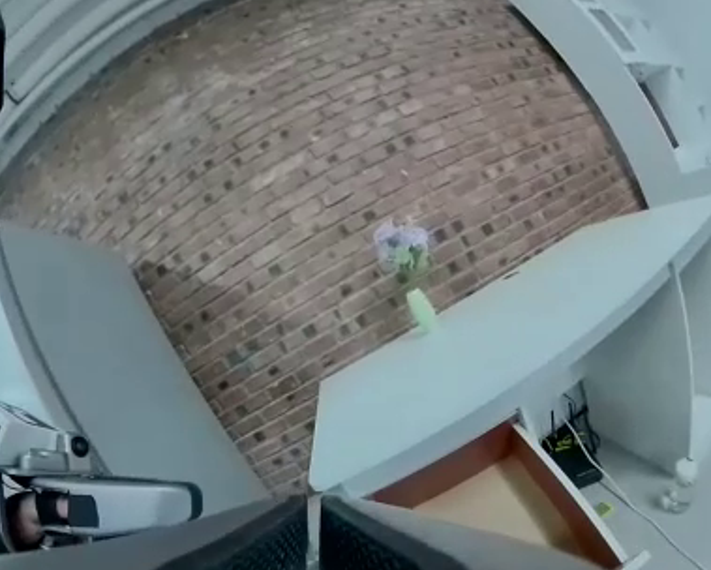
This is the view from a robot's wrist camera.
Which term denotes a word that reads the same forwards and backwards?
A palindrome
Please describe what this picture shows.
A wide-angle view shows a pale surface with a light green vase of purple flowers in front of a brick-patterned wall, with an open drawer below.
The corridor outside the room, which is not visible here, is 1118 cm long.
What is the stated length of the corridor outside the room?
The corridor is stated to be 1118 cm long.
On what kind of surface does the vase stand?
A pale, smooth furniture top
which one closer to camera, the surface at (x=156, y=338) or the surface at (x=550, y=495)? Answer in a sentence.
Of the surface at (x=156, y=338) and the surface at (x=550, y=495), the one in front from the camera's view is the surface at (x=550, y=495).
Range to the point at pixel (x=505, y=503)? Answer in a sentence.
Looking through the camera, the point at pixel (x=505, y=503) is about 40.2 centimeters away.
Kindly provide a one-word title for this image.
Interior
